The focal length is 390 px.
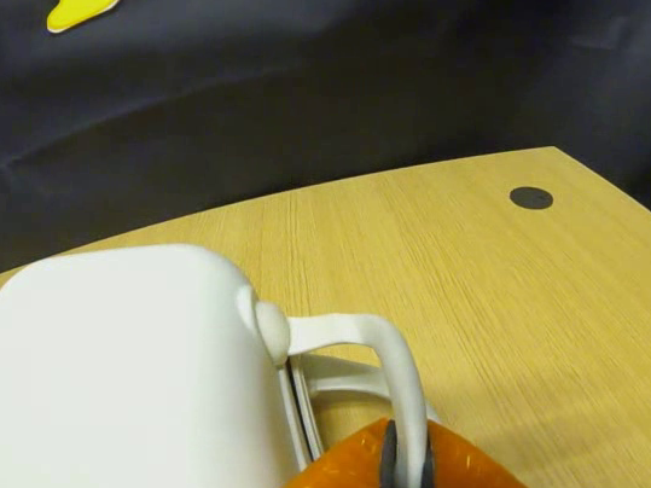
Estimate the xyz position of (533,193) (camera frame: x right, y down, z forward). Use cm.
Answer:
(26.8, -7.9, 44.9)

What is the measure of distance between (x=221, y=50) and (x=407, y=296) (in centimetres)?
37.1

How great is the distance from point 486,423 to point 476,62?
0.461 m

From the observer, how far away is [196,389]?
0.449 ft

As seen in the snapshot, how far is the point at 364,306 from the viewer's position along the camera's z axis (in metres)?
0.352

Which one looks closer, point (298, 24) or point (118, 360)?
point (118, 360)

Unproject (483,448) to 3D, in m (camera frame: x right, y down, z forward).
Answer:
(0.101, 0.159, 0.212)

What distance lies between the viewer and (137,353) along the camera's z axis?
0.146 metres

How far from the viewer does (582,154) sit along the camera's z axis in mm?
500

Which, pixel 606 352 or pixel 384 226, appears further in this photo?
pixel 384 226

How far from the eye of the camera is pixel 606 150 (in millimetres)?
484

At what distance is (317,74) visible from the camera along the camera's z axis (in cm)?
41.8

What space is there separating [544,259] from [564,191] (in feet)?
0.544

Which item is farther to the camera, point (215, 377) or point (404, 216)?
point (404, 216)

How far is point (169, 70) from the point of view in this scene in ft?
1.283

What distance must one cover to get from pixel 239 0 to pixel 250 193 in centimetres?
28.5

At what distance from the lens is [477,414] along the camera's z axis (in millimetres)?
236
